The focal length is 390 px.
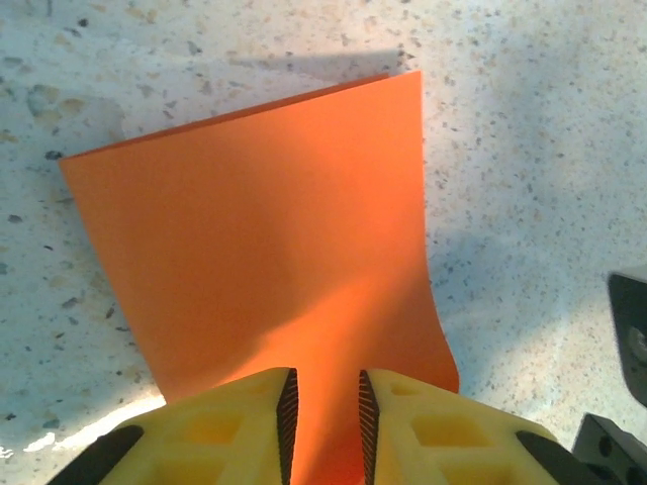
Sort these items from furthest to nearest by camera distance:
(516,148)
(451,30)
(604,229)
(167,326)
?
(604,229), (516,148), (451,30), (167,326)

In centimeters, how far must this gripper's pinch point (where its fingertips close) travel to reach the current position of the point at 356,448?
6.1

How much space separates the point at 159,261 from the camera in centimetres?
9.1

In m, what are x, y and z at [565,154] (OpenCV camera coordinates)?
(0.116, -0.042, 0.187)

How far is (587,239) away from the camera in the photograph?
21.9 centimetres

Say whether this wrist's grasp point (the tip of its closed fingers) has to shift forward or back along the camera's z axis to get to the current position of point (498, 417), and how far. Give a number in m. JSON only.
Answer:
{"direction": "back", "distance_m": 0.027}

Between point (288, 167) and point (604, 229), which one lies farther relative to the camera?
point (604, 229)

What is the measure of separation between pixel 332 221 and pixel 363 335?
0.142 feet

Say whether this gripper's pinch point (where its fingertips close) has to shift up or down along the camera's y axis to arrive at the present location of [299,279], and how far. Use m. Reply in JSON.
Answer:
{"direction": "up", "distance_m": 0.024}

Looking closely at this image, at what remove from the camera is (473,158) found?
0.490ft

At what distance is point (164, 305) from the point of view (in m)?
0.094

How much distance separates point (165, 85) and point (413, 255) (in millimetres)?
94

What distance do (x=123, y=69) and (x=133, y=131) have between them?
13 millimetres

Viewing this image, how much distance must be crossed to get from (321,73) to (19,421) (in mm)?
108

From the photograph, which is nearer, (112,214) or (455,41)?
(112,214)

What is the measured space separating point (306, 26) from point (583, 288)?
0.218 meters

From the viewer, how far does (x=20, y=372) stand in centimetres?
8.1

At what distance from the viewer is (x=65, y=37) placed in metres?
0.075

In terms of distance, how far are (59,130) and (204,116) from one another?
0.097ft

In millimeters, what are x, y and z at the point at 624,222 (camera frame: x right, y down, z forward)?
(188, -12, 243)

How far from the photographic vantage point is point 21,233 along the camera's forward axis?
0.251 ft

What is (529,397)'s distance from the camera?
0.216m

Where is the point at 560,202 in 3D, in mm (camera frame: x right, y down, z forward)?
(117, -19, 193)

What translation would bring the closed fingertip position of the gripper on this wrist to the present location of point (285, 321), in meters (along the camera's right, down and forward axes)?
(-0.012, -0.011, 0.021)

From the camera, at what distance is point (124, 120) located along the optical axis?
0.083 metres

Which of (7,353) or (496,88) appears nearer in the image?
(7,353)

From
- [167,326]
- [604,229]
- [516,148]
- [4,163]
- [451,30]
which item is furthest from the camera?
[604,229]
